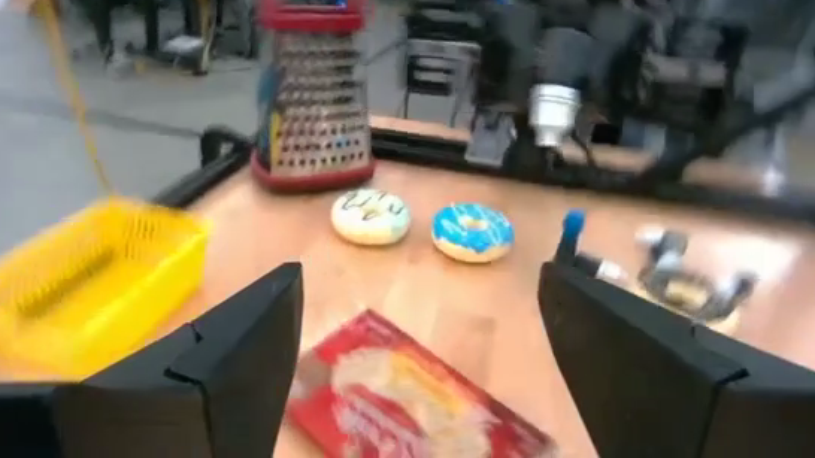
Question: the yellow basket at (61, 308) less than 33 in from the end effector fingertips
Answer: yes

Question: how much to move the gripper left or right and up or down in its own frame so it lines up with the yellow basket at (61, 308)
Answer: 10.1 in to the left and 6.2 in down

